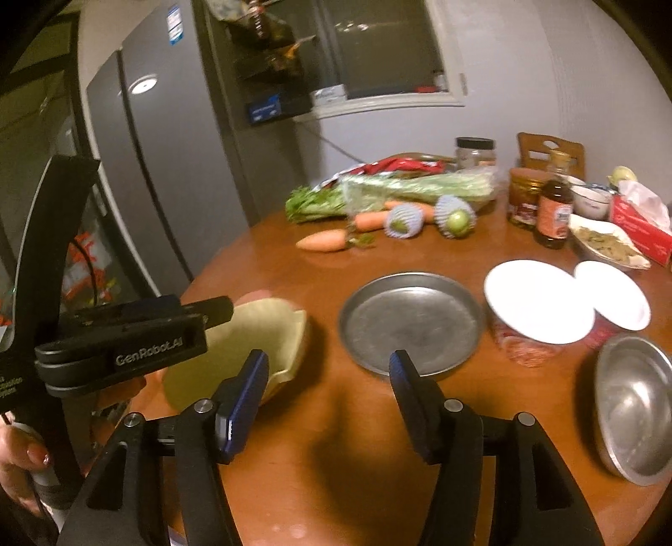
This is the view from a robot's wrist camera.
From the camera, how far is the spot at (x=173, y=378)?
around 0.199 m
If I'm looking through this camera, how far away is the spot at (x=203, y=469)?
around 0.047 m
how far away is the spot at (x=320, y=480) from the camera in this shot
around 0.146 m
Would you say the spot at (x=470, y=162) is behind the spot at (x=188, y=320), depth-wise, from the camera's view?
yes
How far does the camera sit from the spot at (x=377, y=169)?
around 0.468 m
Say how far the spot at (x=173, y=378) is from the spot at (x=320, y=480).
around 0.158 m
